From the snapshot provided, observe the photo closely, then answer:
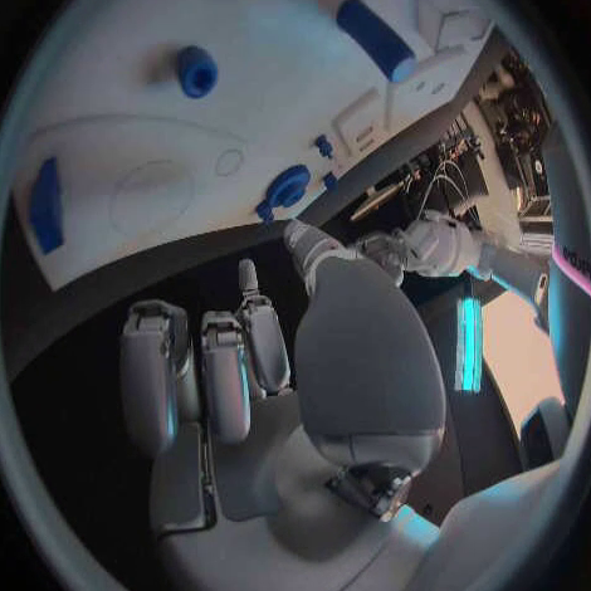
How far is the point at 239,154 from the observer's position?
11.3 centimetres

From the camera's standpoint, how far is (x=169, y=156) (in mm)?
72

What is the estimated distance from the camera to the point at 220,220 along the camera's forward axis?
185 mm

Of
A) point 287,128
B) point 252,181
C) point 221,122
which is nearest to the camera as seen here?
point 221,122

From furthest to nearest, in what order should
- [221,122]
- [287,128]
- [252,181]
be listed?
[252,181] → [287,128] → [221,122]

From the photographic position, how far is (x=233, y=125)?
3.32 inches

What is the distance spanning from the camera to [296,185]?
195mm

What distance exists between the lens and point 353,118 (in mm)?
131

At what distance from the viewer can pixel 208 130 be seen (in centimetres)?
7.6

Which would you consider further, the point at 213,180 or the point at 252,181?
the point at 252,181

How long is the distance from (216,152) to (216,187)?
37mm

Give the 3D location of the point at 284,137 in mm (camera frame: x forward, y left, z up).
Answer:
(125, 9, 112)

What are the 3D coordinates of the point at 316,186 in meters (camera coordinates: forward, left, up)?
(0.280, -0.038, 0.156)

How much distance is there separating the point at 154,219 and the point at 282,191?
146 mm

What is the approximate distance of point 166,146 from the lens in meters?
0.065

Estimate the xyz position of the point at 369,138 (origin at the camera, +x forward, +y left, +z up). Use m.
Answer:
(0.184, -0.102, 0.173)

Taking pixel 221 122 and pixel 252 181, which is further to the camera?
pixel 252 181

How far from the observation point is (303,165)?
0.186 meters

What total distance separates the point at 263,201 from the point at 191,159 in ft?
0.428

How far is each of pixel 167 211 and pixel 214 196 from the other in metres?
0.046

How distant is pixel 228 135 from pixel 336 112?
0.345ft

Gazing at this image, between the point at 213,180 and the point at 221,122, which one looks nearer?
the point at 221,122

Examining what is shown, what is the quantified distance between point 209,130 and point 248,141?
1.43 inches
